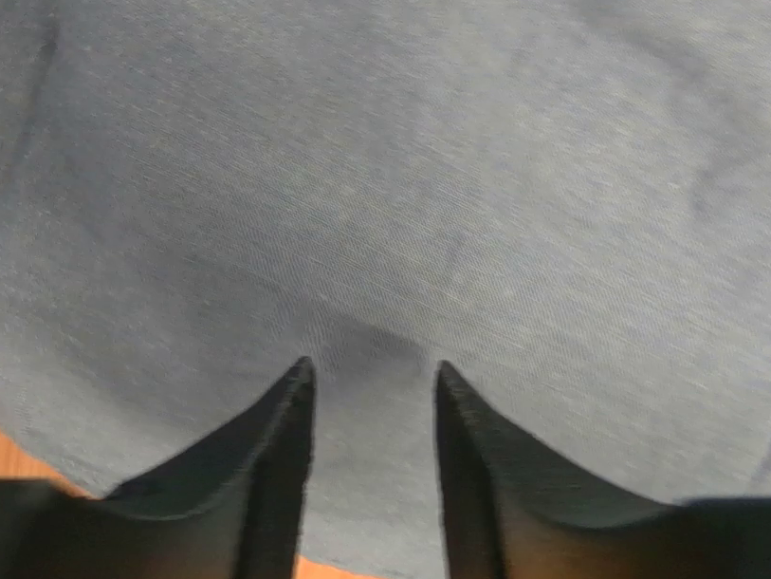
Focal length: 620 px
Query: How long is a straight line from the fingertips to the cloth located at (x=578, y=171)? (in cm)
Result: 7.8 cm
